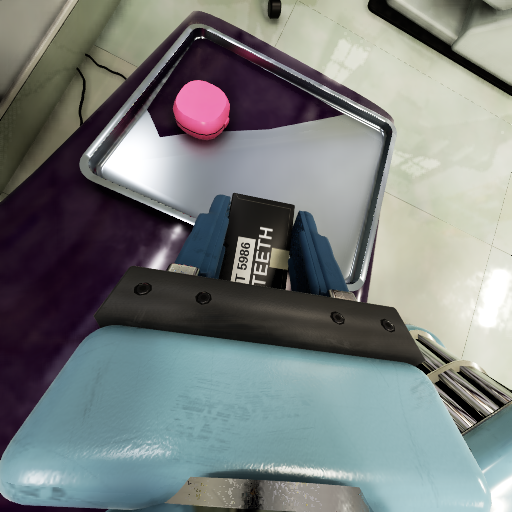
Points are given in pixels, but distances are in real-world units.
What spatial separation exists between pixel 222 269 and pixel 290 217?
6.4 centimetres

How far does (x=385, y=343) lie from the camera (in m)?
0.06

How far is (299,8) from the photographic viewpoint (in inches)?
33.38

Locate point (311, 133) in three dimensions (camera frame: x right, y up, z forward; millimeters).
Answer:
(89, 196, 324)

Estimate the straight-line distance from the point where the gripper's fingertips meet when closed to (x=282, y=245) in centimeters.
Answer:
2.5

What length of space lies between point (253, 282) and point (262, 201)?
62 millimetres

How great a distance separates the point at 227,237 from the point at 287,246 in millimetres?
44

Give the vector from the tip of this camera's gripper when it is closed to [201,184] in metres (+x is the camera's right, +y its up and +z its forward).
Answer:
(-0.076, 0.068, 0.116)

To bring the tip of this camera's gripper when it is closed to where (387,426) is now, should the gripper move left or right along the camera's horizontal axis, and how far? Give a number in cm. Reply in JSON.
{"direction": "right", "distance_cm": 2.5}

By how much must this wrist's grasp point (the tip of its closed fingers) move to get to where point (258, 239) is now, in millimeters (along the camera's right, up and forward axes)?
(-2, -15, -4)

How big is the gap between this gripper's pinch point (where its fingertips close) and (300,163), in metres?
0.20

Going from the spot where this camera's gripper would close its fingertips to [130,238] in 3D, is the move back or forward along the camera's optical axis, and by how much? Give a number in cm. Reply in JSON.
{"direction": "forward", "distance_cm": 8.4}

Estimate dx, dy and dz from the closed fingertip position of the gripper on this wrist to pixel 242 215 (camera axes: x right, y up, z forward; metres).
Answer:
(-0.014, 0.003, -0.002)

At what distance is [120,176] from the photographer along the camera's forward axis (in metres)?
0.25

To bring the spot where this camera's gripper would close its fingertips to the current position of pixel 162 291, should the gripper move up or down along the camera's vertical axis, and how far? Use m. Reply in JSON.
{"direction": "down", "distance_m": 0.037}

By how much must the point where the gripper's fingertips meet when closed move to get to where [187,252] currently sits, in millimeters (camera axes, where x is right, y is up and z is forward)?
(-34, -25, -62)

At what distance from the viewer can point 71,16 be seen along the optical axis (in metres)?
0.63

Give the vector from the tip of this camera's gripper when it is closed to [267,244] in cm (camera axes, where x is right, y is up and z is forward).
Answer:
(0.4, -1.8, -0.4)

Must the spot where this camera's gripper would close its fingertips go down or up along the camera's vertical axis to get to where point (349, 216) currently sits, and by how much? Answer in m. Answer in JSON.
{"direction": "up", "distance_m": 0.032}

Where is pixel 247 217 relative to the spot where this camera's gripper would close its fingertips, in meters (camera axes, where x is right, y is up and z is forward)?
(-0.010, 0.002, -0.001)
